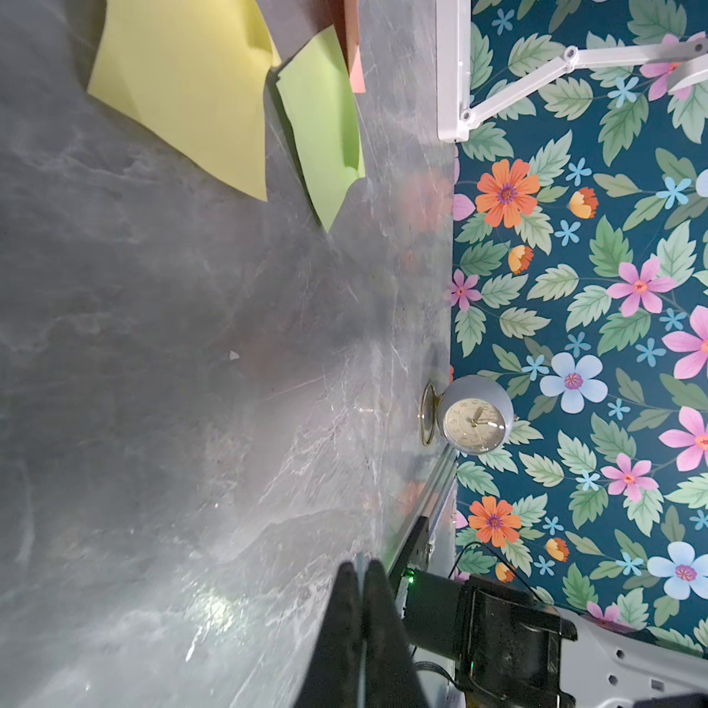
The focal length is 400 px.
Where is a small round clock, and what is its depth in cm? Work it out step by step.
Position in the image: (471, 411)
Endpoints: (461, 451), (474, 374)
Span in pixels = sqrt((474 - 461)**2 + (451 - 374)**2) = 78 px
Physical span ~ 8.9 cm
Distance = focal length * physical span / span in pixels = 400 * 8.9 / 78 = 45.6 cm
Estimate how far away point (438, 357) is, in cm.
52.7
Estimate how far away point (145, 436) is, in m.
0.135
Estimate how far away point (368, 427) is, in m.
0.317
